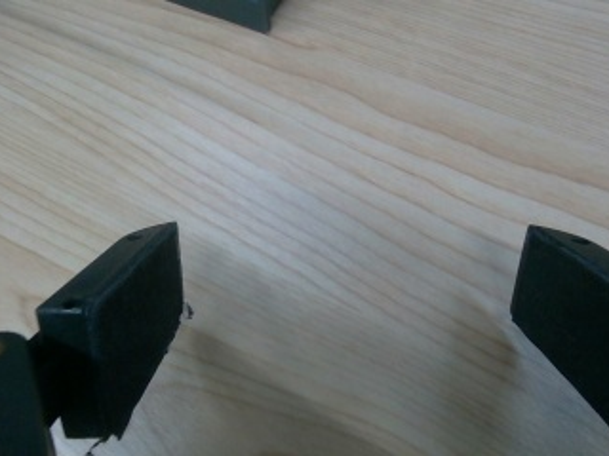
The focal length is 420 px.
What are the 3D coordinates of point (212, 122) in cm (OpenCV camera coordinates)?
(-3.2, -3.7, 14.4)

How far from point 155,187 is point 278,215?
4.1 cm

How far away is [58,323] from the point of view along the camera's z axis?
0.199 feet

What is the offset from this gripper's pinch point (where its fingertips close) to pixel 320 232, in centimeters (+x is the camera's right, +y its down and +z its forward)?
(-0.4, -0.5, 0.9)

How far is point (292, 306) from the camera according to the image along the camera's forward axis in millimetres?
111

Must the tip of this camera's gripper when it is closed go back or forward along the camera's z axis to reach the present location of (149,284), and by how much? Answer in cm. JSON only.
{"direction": "back", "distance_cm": 3.6}

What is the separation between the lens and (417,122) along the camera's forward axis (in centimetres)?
14.0

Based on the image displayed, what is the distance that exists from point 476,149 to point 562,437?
0.276ft

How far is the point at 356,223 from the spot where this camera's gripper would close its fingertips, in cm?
1.4

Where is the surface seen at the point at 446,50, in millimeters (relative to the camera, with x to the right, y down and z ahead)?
(54, -68, 158)

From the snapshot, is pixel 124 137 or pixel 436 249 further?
pixel 124 137

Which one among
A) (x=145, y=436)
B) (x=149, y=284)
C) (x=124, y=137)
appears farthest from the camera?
(x=124, y=137)

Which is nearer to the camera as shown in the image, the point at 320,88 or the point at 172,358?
the point at 172,358

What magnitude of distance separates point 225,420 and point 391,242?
64 mm

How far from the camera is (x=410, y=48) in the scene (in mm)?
159

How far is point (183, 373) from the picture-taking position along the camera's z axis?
103mm

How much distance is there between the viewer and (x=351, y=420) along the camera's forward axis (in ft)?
0.317

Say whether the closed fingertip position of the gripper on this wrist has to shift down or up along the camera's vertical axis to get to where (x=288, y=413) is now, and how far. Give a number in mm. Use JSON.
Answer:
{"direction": "down", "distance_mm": 38}

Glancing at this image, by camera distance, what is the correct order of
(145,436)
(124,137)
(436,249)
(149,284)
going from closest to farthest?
(149,284)
(145,436)
(436,249)
(124,137)

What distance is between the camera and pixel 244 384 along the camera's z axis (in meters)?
0.101

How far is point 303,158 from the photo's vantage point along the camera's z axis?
13.4 cm

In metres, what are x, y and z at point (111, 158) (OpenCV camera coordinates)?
(-0.064, -0.023, 0.138)

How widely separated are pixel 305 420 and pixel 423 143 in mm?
92

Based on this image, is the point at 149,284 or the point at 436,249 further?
the point at 436,249

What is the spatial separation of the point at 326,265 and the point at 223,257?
0.096 ft

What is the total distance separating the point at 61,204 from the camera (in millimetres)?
130

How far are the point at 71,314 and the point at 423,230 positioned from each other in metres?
0.092
